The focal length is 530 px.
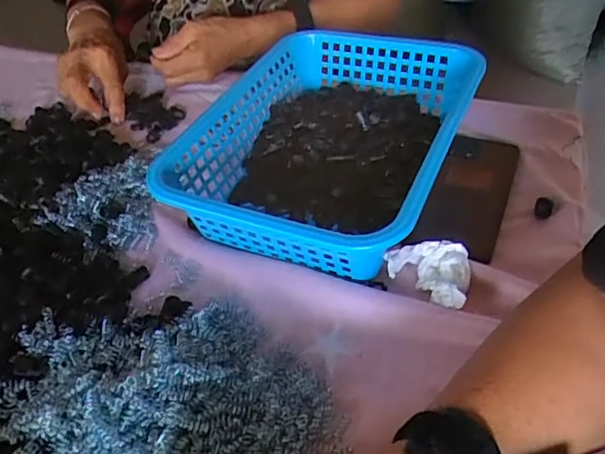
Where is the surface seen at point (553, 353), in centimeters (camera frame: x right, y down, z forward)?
(14.0, 7.0, 29.4)

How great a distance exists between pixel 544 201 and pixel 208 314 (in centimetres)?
30.1

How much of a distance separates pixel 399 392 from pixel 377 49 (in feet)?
1.214

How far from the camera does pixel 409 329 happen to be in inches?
14.96

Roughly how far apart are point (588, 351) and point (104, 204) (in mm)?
410

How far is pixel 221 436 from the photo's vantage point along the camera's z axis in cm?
32.4

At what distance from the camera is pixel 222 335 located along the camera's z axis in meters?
0.385

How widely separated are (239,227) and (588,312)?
0.821 ft

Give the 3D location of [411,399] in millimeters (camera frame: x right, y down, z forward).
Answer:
(73, 115, 350)

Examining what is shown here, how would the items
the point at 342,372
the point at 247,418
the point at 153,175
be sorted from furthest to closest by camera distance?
the point at 153,175 > the point at 342,372 > the point at 247,418

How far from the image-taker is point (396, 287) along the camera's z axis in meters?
0.418

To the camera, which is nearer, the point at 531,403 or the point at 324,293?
the point at 531,403

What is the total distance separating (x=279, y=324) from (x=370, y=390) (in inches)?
3.26

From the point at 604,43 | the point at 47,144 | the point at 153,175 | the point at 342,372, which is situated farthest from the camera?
the point at 604,43

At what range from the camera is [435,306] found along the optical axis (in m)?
0.383

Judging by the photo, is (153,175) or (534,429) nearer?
(534,429)

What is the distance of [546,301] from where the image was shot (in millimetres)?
319

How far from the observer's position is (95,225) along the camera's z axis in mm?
480

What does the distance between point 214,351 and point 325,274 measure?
0.104 m

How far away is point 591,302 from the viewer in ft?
1.011

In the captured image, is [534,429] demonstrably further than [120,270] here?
No

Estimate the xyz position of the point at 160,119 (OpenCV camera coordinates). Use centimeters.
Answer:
(-16.8, -12.7, 62.0)

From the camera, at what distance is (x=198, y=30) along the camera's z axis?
2.136 ft
